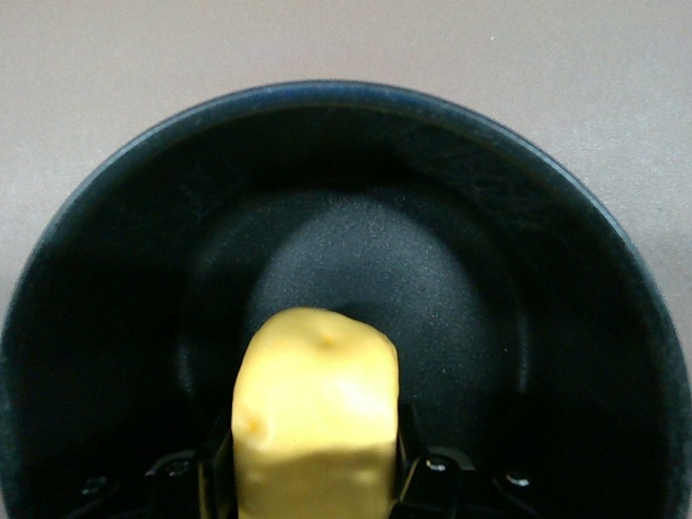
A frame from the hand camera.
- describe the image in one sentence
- A smooth, rounded yellow object sits between the dark gripper fingers, above a round black pot or bowl on a plain greyish-beige surface.
- So how far away from us is the yellow potato at (314, 427) in this picture? Give it in m. Reply in plain English.
- The distance between the camera and the yellow potato at (314, 427) comes out to 0.124 meters.
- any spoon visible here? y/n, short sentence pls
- No, there's no spoon in view.
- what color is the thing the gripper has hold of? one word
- Yellow
